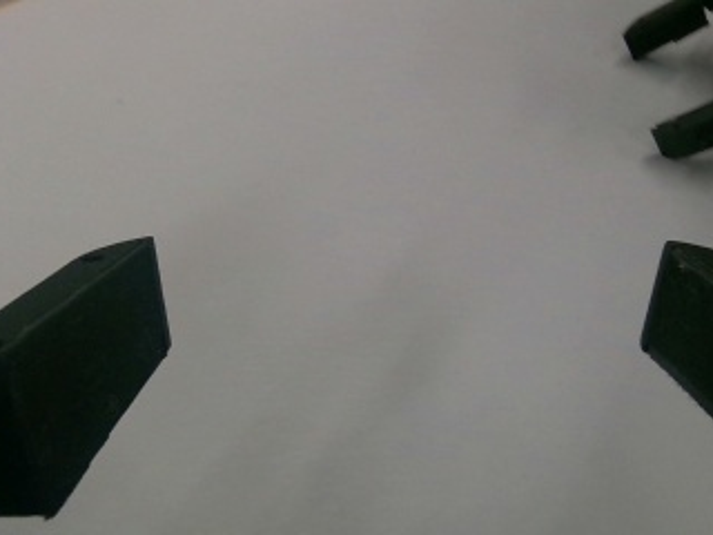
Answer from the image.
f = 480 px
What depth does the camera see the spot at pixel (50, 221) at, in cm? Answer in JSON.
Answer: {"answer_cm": 23.2}
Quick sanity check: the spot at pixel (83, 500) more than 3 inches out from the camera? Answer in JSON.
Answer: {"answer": true}
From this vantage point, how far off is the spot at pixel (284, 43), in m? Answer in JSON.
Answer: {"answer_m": 0.301}
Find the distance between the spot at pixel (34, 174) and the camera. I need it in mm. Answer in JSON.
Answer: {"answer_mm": 248}
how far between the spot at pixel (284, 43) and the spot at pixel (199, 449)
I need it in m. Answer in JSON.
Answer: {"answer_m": 0.240}
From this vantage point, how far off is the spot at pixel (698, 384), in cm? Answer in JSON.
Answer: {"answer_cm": 6.9}
